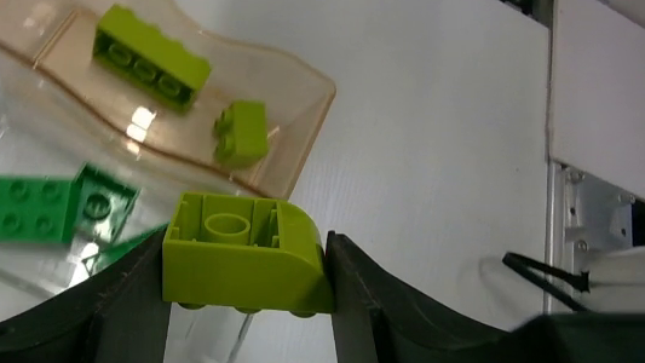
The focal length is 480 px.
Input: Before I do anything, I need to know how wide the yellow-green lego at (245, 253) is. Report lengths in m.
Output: 0.044 m
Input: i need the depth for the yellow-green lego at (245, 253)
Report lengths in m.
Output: 0.124 m
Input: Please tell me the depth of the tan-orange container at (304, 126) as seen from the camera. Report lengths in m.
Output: 0.272 m
